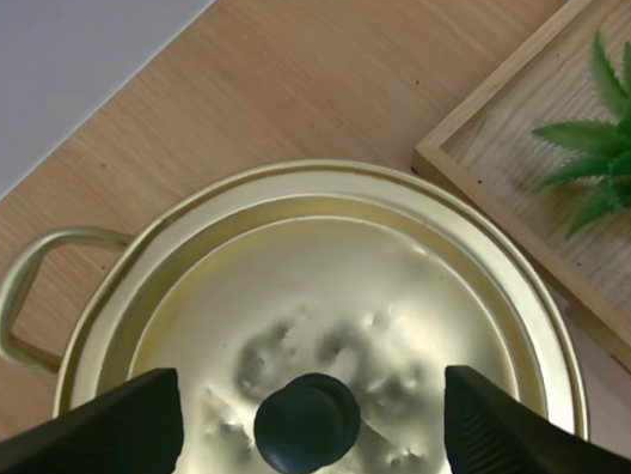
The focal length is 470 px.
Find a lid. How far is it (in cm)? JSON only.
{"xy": [343, 271], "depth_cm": 15.8}
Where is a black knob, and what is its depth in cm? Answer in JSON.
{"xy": [308, 421], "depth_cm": 12.2}
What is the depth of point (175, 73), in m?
0.253
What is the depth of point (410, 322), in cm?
15.2
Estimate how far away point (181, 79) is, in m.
0.253
